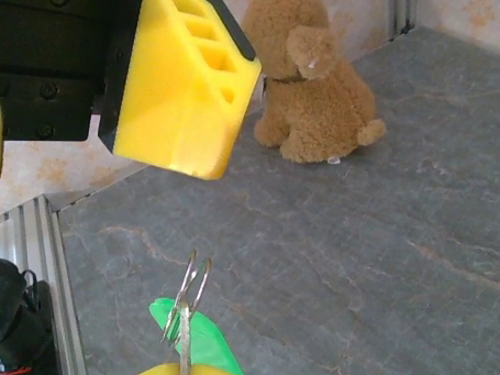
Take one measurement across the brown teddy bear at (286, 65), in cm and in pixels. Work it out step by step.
Actual span ≈ 22.9 cm
Edge pixels: (252, 0), (337, 159)
Span in the image = √((337 − 252)² + (159 − 0)²) = 180 px
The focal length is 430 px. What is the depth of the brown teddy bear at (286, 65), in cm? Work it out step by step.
Depth = focal length × actual span / span in the image = 430 × 22.9 / 180 = 54.7 cm
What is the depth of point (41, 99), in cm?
14.7
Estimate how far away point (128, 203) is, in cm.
67.7
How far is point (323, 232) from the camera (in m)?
0.516
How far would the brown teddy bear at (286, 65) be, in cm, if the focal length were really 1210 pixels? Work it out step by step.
Depth = focal length × actual span / span in the image = 1210 × 22.9 / 180 = 153.9 cm
